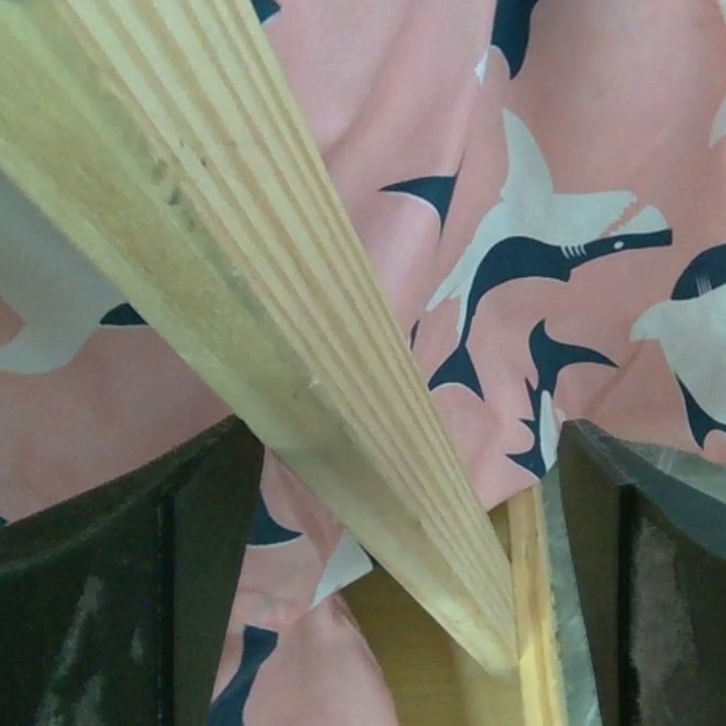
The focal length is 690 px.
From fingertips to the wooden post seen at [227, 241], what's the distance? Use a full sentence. The distance separating the wooden post seen at [227, 241] from the fingertips is 0.073 m.
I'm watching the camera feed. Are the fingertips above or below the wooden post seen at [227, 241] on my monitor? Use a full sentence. The fingertips appear below the wooden post seen at [227, 241] in the image.
